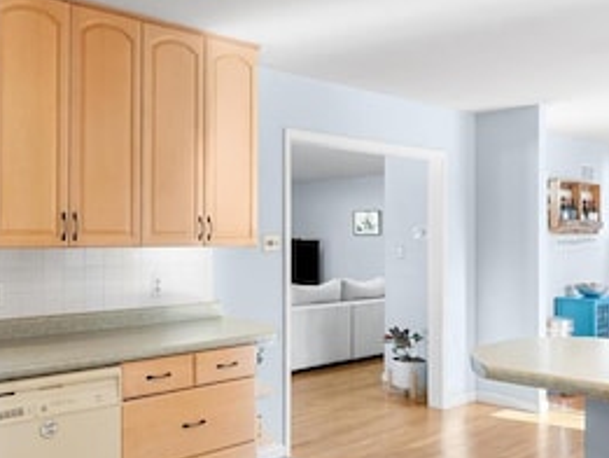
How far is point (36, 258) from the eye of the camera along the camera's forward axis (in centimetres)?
283

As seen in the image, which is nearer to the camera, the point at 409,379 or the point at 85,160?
the point at 85,160

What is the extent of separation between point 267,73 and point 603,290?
5156mm

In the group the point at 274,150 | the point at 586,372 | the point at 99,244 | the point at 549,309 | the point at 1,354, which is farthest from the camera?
the point at 549,309

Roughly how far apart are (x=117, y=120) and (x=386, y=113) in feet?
8.35

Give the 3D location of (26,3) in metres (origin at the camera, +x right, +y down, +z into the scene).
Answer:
(-1.14, -0.93, 2.50)

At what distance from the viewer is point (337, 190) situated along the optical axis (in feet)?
32.7

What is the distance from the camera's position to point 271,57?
12.3 ft

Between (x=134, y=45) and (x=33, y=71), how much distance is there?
54cm

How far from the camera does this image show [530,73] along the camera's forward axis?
443 centimetres

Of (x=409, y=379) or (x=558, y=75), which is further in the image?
(x=409, y=379)

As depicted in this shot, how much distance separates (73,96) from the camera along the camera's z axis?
2.66 metres

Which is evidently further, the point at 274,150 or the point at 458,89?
the point at 458,89

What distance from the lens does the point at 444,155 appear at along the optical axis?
546 cm

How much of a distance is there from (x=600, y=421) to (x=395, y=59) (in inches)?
97.4

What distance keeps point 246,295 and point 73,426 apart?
167cm

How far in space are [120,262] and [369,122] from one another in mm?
2289

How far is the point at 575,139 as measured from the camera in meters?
7.36

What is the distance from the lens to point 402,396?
5697 millimetres

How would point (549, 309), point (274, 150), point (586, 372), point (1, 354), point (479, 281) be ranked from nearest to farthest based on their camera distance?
point (586, 372)
point (1, 354)
point (274, 150)
point (479, 281)
point (549, 309)

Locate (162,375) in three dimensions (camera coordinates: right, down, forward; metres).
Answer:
(-0.60, 0.61, 2.64)

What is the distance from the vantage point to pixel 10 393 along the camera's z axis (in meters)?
2.12

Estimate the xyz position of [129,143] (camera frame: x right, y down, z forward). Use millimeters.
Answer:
(-809, -392, 2879)
